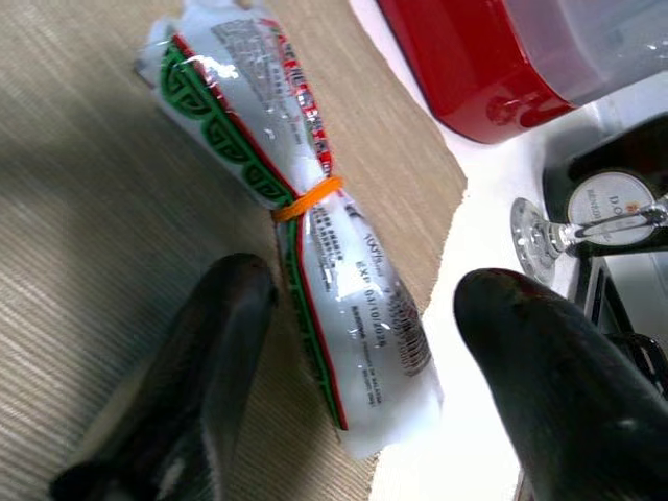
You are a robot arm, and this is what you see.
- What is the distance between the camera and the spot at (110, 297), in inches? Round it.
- 4 inches
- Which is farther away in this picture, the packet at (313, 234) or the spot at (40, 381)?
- the packet at (313, 234)
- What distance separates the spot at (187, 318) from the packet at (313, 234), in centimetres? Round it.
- 4 centimetres
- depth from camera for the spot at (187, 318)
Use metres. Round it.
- 0.07 metres
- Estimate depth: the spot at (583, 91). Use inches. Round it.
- 8 inches
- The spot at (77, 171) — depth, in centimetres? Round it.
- 9 centimetres
